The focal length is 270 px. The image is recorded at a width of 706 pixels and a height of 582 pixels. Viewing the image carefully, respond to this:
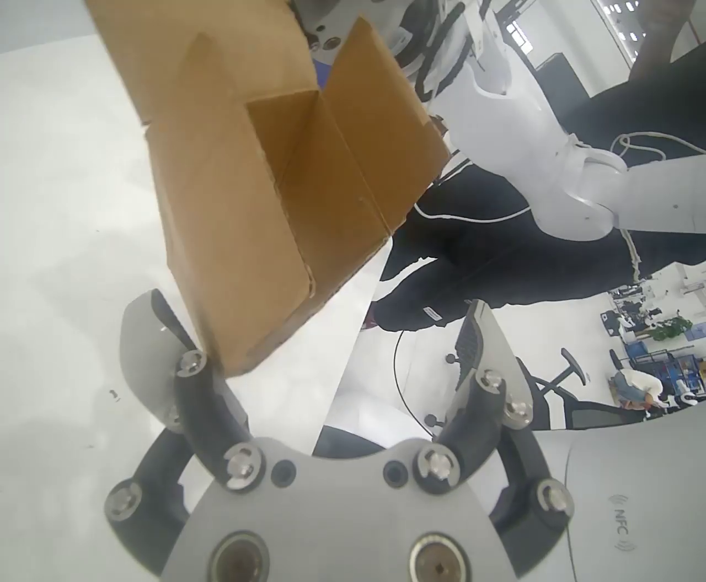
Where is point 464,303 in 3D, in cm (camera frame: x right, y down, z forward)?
(34.2, 3.4, 74.1)

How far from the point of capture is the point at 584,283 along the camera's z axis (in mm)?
519

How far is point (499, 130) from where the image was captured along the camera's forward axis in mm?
250

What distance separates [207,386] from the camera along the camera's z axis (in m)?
0.073

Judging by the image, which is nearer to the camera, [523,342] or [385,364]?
[385,364]

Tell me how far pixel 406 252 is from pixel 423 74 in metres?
0.646

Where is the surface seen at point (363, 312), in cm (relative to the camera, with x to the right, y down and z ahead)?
(3.5, 3.7, 45.2)

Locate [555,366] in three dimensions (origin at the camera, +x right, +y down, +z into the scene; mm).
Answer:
(2452, 875, 2943)

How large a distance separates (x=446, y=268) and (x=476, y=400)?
71.7 centimetres

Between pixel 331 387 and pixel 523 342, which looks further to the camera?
pixel 523 342

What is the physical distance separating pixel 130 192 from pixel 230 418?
35.0cm

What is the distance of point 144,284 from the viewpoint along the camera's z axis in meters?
0.271

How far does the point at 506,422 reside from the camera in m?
0.083

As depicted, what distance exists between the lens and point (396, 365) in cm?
141.9

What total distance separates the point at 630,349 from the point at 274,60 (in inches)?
282.41

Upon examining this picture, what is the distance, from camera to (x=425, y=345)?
5.323ft

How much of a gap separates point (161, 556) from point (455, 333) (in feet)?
6.629

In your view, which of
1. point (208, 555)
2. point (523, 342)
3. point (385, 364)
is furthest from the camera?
point (523, 342)

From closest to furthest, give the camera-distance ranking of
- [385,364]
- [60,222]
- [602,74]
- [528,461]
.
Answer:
[528,461]
[60,222]
[385,364]
[602,74]

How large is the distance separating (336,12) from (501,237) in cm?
59.0

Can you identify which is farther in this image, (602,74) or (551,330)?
(602,74)

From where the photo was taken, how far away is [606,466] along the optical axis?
0.197 metres

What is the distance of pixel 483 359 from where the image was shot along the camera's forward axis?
0.095 m
